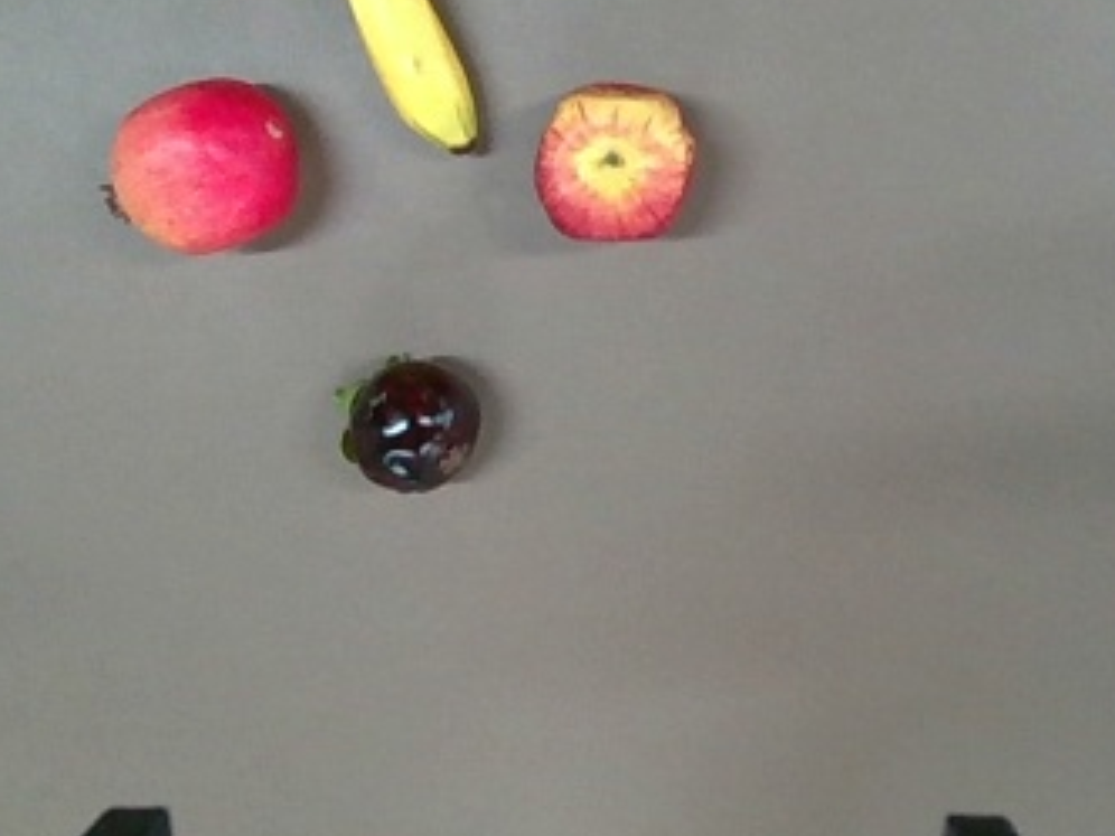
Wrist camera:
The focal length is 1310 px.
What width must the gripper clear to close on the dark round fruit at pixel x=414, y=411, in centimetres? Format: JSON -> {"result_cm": 6.0}
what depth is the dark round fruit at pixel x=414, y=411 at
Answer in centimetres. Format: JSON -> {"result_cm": 58.3}
